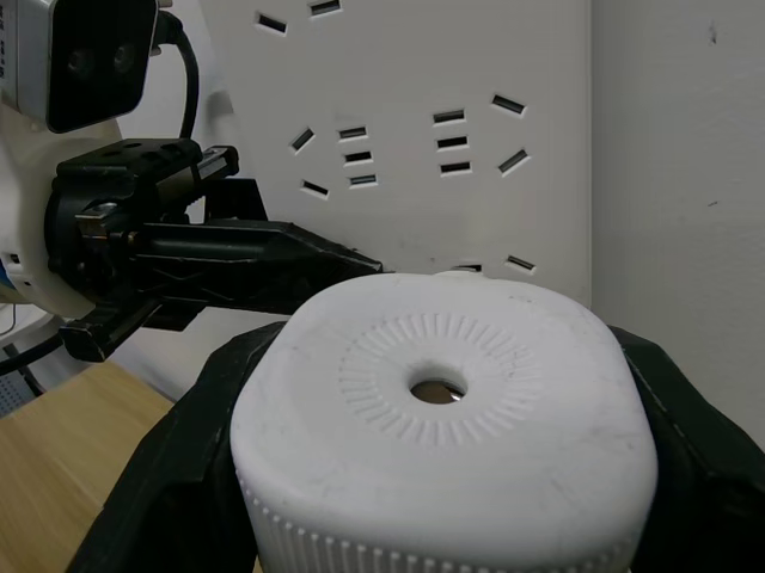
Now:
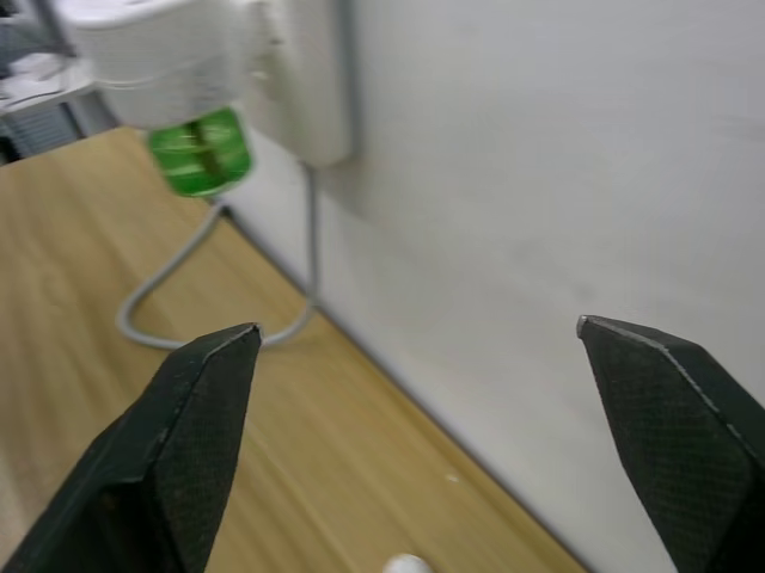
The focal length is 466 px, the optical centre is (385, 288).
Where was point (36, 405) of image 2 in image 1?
out of view
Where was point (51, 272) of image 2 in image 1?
out of view
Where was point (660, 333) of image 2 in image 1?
on the gripper
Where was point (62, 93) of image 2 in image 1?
[14, 332]
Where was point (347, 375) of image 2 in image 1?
out of view
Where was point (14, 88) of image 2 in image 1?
out of view
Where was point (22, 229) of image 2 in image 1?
out of view
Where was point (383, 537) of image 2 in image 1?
out of view
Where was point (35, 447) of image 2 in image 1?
out of view
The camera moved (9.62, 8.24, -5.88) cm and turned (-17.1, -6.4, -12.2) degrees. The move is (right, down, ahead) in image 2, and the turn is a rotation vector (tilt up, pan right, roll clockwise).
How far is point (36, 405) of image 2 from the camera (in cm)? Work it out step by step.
Match in image 1: out of view, so can't triangulate
Estimated depth ≈ 36.3 cm
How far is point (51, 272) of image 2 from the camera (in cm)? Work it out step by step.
Match in image 1: out of view, so can't triangulate
Estimated depth ≈ 45.9 cm
